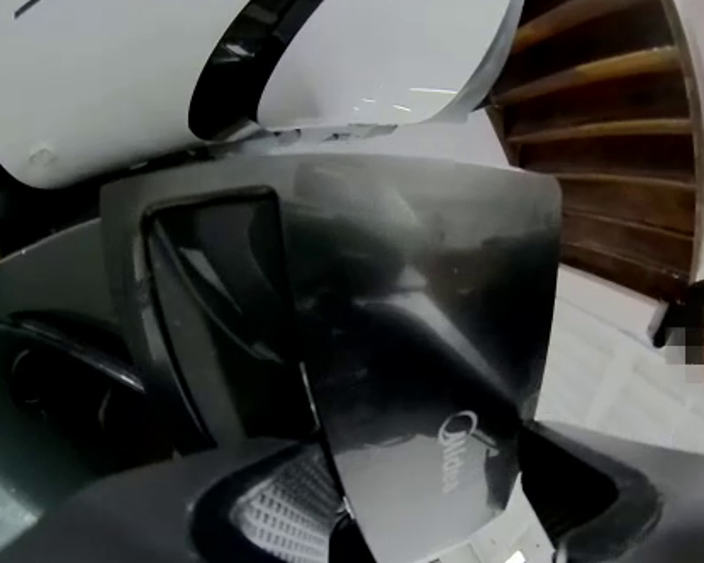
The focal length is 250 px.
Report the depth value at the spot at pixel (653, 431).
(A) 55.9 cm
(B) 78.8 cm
B
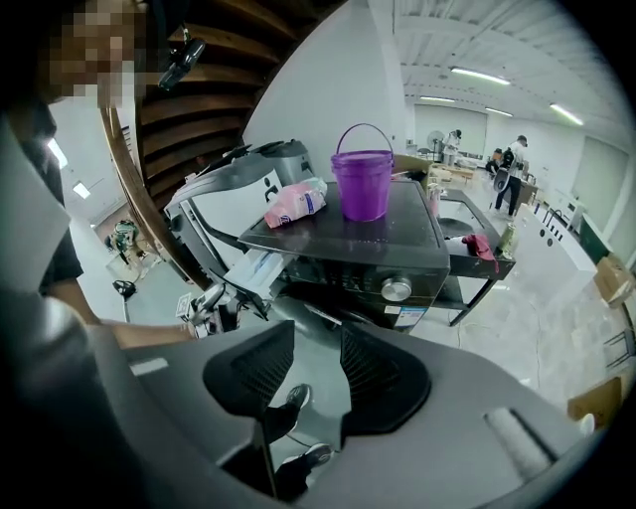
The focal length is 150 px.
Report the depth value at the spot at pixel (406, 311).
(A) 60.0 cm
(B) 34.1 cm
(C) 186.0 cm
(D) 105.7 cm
B
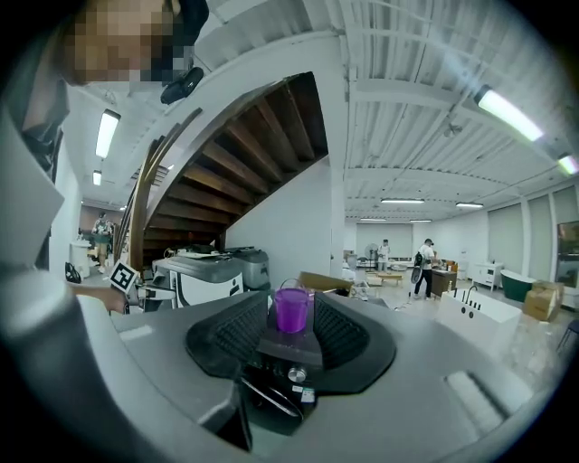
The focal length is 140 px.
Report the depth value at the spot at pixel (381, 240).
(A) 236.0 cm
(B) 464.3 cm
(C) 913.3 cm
B
